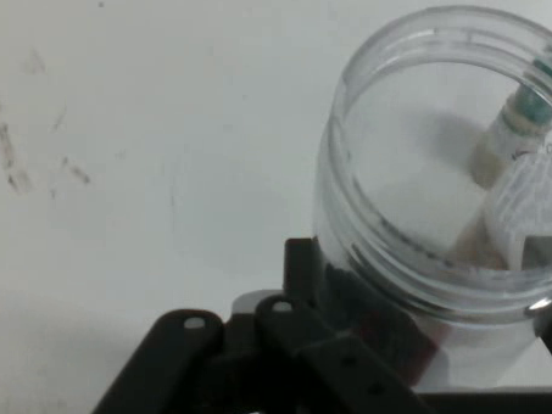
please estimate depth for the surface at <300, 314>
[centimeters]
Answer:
14.3 cm.
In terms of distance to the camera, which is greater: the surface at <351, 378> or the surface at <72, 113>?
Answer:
The surface at <72, 113>.
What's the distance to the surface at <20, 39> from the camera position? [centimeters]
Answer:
53.6 cm.
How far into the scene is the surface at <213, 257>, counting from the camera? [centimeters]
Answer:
46.7 cm.
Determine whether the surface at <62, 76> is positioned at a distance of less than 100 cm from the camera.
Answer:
Yes.
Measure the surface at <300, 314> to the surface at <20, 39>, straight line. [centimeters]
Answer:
45.7 cm.
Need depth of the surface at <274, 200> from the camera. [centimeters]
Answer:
49.4 cm.
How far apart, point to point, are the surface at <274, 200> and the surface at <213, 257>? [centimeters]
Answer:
5.9 cm.
